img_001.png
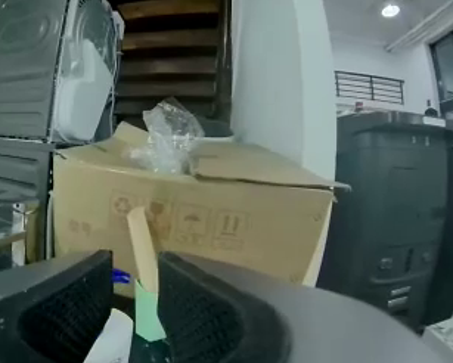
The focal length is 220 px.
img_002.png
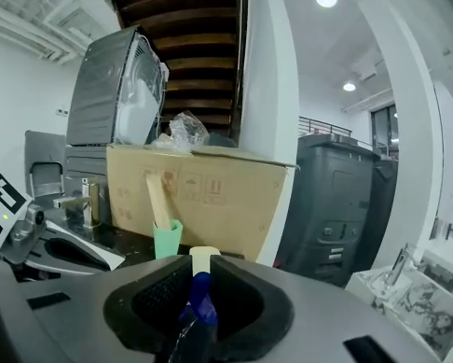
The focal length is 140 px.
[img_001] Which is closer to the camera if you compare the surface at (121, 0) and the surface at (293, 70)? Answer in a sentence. Between the surface at (121, 0) and the surface at (293, 70), the one that comes first in depth is the surface at (293, 70).
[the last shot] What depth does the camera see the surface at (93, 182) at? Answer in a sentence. As far as I can tell, the surface at (93, 182) is 32.2 centimetres from the camera.
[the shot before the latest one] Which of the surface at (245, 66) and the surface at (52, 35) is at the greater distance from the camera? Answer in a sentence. Of the surface at (245, 66) and the surface at (52, 35), the one sitting further away is the surface at (245, 66).
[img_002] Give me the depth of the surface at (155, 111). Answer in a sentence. From the lens, the surface at (155, 111) is about 91.9 centimetres away.
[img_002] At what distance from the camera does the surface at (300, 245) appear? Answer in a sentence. The photo places the surface at (300, 245) at a depth of 71.0 centimetres.
